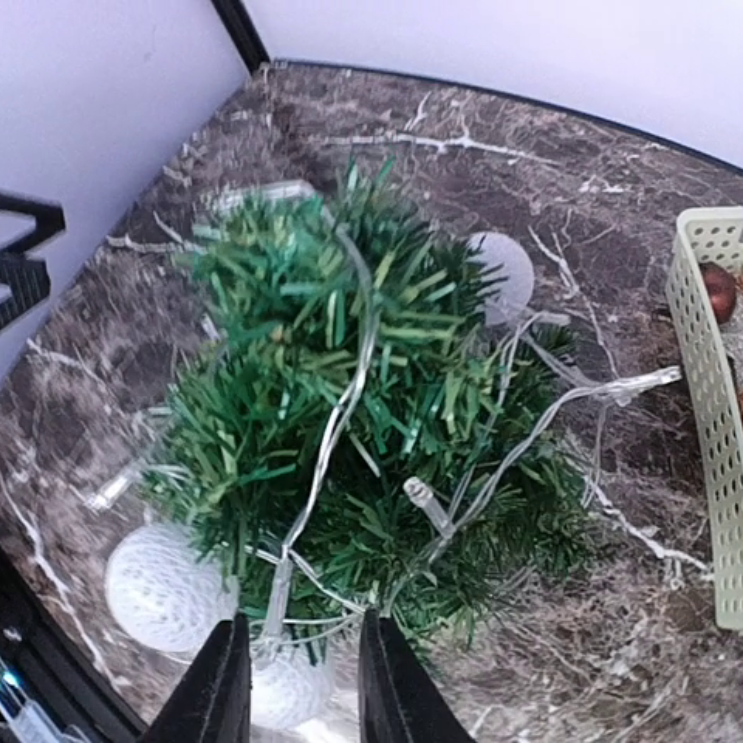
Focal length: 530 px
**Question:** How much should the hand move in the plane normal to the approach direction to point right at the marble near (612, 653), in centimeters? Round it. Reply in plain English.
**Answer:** Aligning the claw with the marble near (612, 653) in the gripper frame takes 20 cm right and 20 cm down.

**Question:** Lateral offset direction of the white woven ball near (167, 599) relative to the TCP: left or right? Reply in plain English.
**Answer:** To grasp the white woven ball near (167, 599), the jaws have to slide left.

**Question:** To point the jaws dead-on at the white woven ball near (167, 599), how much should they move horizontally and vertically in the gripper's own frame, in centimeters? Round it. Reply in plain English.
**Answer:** Aligning the claw with the white woven ball near (167, 599) in the gripper frame takes 5 cm left and 6 cm down.

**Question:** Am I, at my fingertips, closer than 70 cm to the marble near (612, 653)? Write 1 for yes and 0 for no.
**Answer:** 1

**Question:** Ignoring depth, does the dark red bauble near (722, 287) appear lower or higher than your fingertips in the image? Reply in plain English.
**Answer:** The dark red bauble near (722, 287) is higher in the image.

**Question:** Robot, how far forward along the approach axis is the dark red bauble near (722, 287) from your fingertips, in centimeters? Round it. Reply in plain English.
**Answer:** Looking down the gripper's axis, the fingertips are behind the dark red bauble near (722, 287) by 24 cm.

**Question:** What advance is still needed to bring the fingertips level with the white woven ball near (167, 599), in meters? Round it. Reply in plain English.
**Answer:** Counting only the direction the gripper points, the white woven ball near (167, 599) is ahead of the jaw tips by 0.06 m.

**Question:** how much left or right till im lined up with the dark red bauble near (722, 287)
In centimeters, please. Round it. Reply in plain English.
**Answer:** The lateral move that lines the hand up with the dark red bauble near (722, 287) is 31 cm right.

